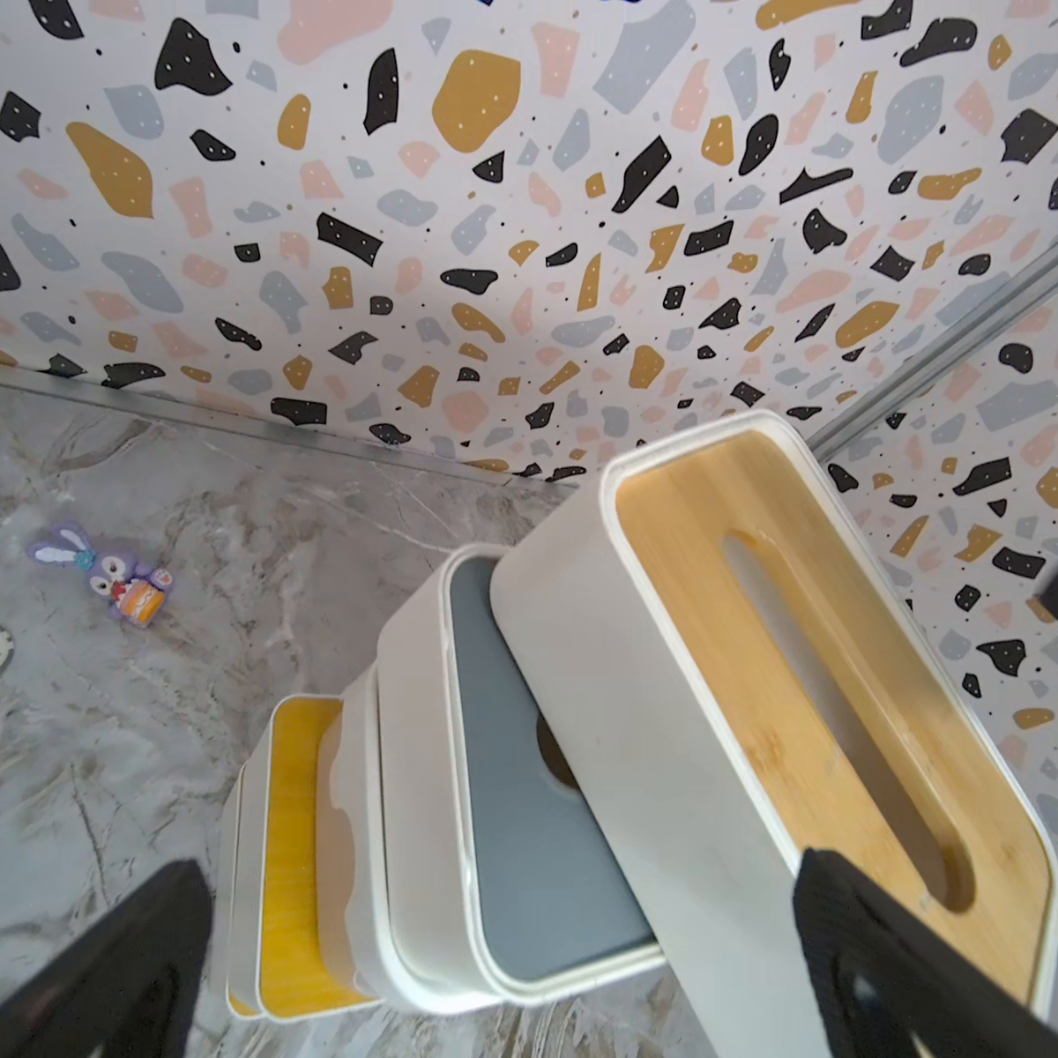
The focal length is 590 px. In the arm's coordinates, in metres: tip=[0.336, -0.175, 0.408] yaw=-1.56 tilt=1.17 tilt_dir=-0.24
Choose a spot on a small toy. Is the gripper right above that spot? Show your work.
Small toy: pixel (126, 582)
Where the gripper would land: (249, 970)
Gap right in the image ≈ -0.115 m
Gap up in the image ≈ 0.231 m
Image right, in the arm's axes = (cos(yaw), sin(yaw)) = (cos(-1.56), sin(-1.56)) = (0.011, -1.000)
Image up, in the arm's axes = (-sin(yaw), cos(yaw)) = (1.000, 0.011)
Move = gap right × image right + gap up × image up = -0.115 × (0.011, -1.000) + 0.231 × (1.000, 0.011) = (0.230, 0.118) m
Goal = tip + move = (0.336, -0.175) + (0.230, 0.118) = (0.566, -0.057) m
Length of the move = √(0.230² + 0.118²) = 0.259 m
Lined up (within 0.02 m)? 0.259 ≥ 0.02, so no
